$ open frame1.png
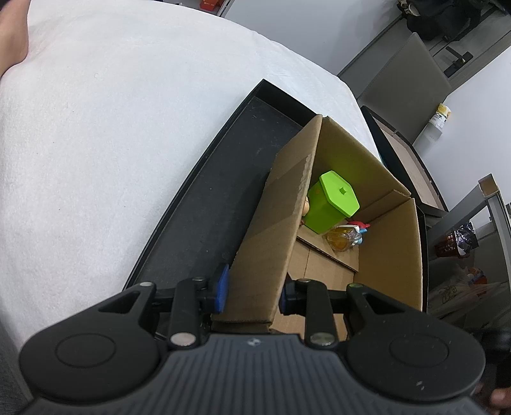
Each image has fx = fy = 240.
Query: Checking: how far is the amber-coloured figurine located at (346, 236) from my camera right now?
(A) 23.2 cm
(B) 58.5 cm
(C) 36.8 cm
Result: A
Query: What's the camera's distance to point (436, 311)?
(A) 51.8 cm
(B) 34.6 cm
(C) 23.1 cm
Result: A
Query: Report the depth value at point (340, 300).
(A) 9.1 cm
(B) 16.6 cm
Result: A
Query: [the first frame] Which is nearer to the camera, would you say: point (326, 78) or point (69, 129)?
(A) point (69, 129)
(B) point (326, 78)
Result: A
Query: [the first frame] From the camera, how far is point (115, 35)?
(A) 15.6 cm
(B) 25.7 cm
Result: B
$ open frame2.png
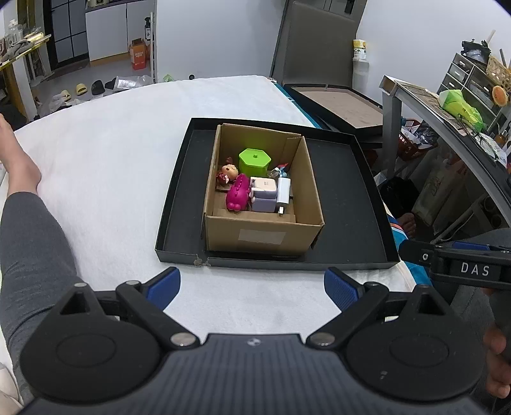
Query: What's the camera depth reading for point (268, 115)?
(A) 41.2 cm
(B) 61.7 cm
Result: B
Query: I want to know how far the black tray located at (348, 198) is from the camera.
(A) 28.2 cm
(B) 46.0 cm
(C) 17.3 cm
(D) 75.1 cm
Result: B
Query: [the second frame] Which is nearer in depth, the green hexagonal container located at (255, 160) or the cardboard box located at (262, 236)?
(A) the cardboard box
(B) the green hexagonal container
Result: A
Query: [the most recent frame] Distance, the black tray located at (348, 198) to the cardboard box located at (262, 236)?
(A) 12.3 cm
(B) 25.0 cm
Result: B
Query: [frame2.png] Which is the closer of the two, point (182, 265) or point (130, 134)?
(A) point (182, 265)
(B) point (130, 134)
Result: A
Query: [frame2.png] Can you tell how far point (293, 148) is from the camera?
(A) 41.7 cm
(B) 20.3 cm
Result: A
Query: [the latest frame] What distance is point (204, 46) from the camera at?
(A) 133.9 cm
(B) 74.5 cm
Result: A
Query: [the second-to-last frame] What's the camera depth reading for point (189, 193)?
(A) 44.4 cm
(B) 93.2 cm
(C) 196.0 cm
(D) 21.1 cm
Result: D
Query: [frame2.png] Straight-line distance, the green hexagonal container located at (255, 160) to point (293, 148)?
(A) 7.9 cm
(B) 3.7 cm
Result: A
